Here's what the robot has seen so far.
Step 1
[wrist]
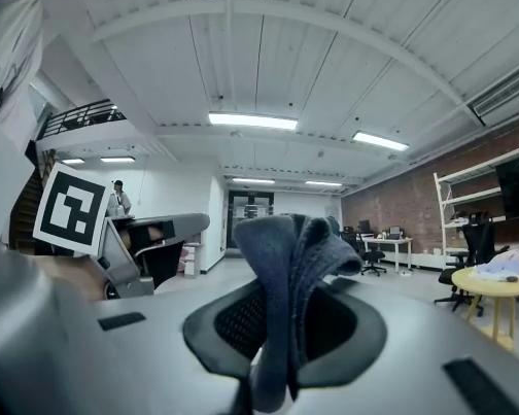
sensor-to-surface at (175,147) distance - 3.5 metres.
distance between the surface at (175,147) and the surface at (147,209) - 1.8 metres.
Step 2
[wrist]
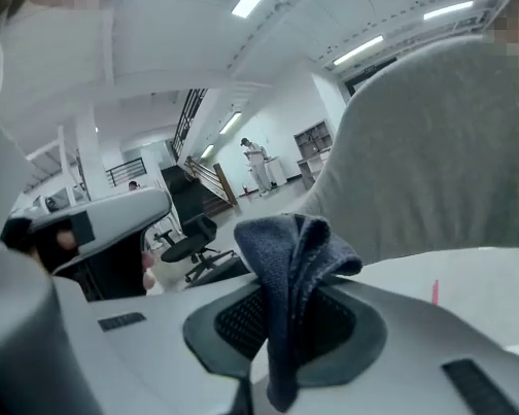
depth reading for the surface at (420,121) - 0.1 metres.
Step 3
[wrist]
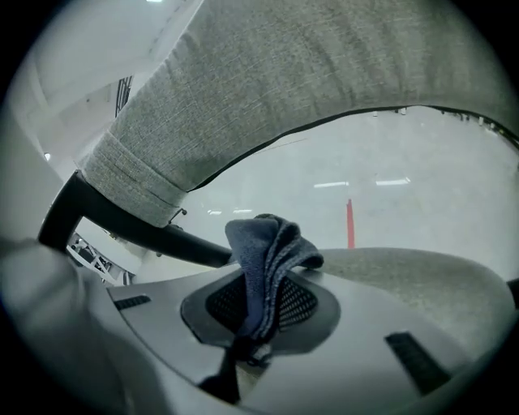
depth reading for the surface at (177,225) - 1.2 metres.
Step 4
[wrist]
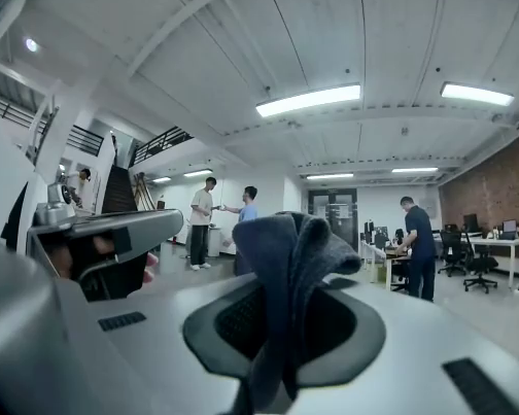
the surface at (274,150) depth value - 3.5 metres.
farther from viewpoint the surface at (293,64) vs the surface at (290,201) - The surface at (290,201).
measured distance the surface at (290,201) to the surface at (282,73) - 3.0 metres.
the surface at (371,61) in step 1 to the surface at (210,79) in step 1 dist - 2.0 metres.
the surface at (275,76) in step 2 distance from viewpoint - 3.1 metres.
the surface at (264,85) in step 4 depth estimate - 1.7 metres.
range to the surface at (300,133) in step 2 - 3.3 metres.
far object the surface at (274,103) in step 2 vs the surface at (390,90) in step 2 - The surface at (274,103) in step 2.
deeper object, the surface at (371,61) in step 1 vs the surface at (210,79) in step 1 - The surface at (210,79) in step 1.
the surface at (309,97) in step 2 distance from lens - 2.7 metres.
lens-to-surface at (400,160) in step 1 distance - 2.8 metres.
